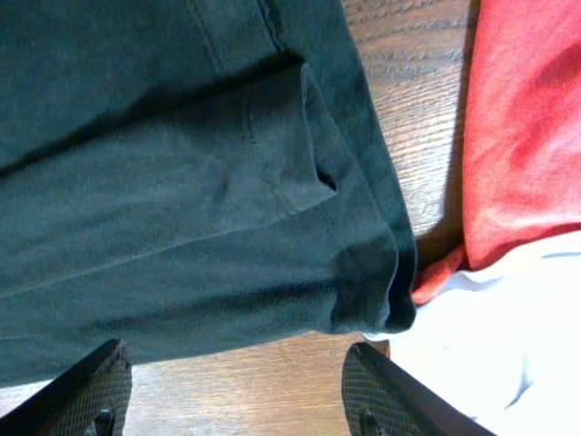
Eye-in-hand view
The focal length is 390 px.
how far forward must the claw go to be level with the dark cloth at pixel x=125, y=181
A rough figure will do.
10 centimeters.
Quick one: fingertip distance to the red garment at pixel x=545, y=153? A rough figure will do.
13 centimeters.
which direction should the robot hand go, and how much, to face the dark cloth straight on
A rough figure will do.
5 centimeters left, 1 centimeter up.
